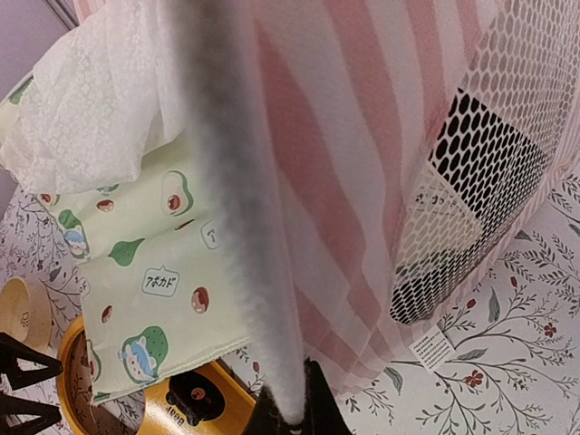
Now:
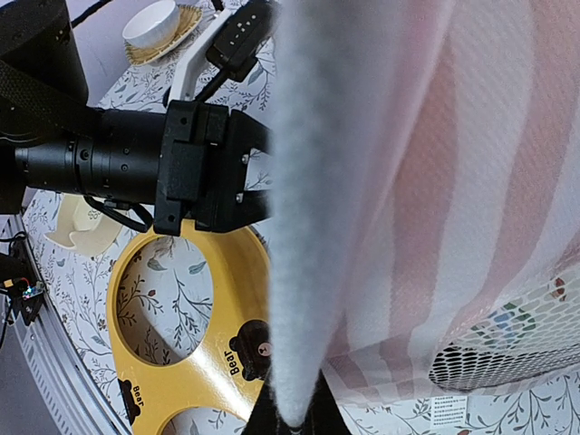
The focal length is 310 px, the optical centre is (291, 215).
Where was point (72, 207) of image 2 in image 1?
[7, 316]
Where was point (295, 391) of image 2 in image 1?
moved
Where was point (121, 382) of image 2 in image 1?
out of view
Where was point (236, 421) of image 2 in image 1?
out of view
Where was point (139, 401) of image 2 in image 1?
out of view
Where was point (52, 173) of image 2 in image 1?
out of view
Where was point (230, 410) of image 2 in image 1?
out of view
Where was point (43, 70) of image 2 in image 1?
out of view
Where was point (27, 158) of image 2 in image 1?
out of view
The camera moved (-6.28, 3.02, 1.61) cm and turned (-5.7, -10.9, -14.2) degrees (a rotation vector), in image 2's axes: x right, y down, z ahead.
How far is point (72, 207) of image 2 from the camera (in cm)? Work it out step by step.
Match in image 1: (7, 316)
Lens distortion: too large to triangulate
Depth ≈ 39.5 cm
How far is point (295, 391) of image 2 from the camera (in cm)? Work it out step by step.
Match in image 1: it moved, so can't triangulate
Depth ≈ 6.5 cm
